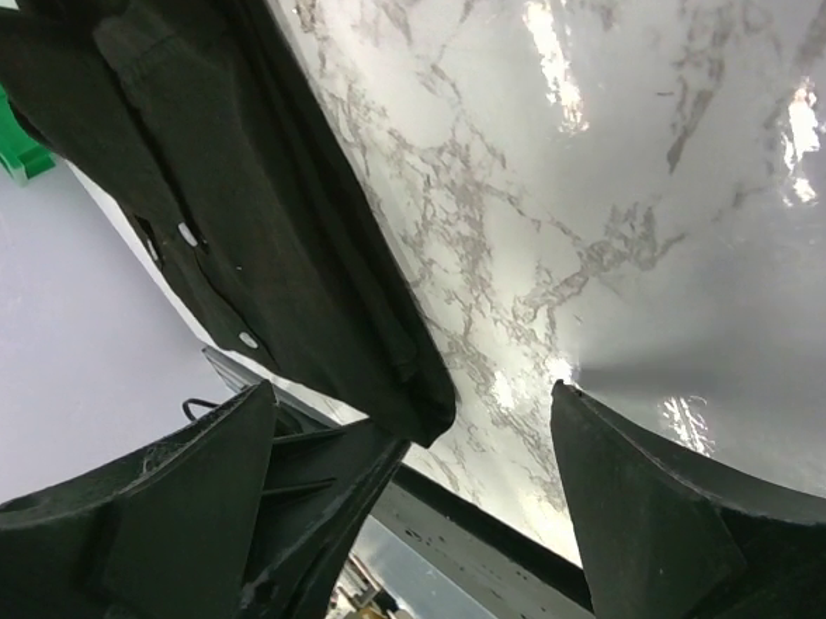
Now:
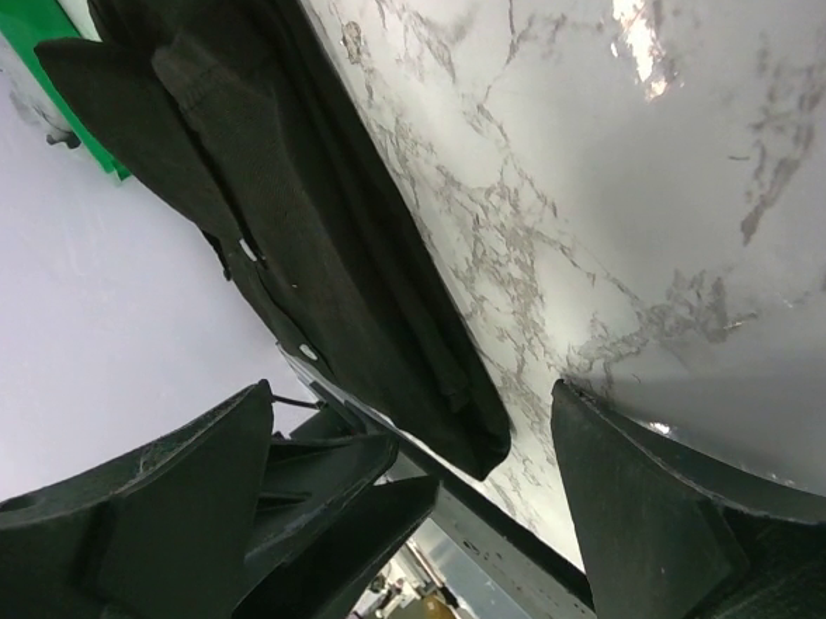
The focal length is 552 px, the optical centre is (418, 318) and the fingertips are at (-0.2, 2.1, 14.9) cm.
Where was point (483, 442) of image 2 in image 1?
[430, 411]
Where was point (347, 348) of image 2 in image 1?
[294, 329]
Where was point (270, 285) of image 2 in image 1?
[210, 271]
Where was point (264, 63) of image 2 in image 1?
[222, 34]
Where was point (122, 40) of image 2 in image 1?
[51, 13]
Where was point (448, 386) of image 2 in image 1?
[399, 357]
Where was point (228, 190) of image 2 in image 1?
[169, 170]
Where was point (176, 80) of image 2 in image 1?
[121, 53]
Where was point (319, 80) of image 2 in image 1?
[271, 49]
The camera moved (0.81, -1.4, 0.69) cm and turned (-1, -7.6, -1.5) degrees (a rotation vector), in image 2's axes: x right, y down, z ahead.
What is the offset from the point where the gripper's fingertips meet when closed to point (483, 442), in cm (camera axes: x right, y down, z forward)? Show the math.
Match in image 1: (430, 411)
Lens distortion: small
With the camera's turn undone = (430, 411) rotated by (1, 7.6, 1.5) degrees = (501, 403)
Parallax in y = 403 - 442 = -39 px
Pixels from centre = 403 - 318 = 85 px
Depth = (focal length * move down - pixels from centre * move ahead) / parallax = (552 * (-1.4) - 85 * 0.69) / (-39) = (-772.8 - 58.65) / (-39) = -831.45 / (-39) = 21.3 cm
Right of the camera = (x - centre x) * depth / focal length = (483 - 418) * 21.3 / 552 = 2.5 cm
Down from the camera = (y - centre y) * depth / focal length = (442 - 318) * 21.3 / 552 = 4.8 cm
From the fingertips = (right, down, depth) - fingertips = (2.5, 4.8, 21.3) - (-0.2, 2.1, 14.9) = (2.7, 2.7, 6.4) cm
Would closing now pinch that exact spot? no
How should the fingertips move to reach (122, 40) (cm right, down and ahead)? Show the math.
Match in image 1: (51, 13)
Lens distortion: small
With the camera's turn undone = (51, 13) rotated by (1, 7.6, 1.5) degrees = (153, 15)
Parallax in x = 153 - 122 = 31 px
Pixels from centre = 153 - 418 = -265 px
Depth = (focal length * move right - pixels from centre * move ahead) / parallax = (552 * 0.81 - (-265) * 0.69) / 31 = (447.12 - (-182.85)) / 31 = 629.97 / 31 = 20.3 cm
Right of the camera ~ -11.1 cm
Down from the camera ~ -10.4 cm
From the fingertips = (right, down, depth) - fingertips = (-11.1, -10.4, 20.3) - (-0.2, 2.1, 14.9) = (-10.9, -12.5, 5.4) cm
Would closing now pinch that exact spot? no
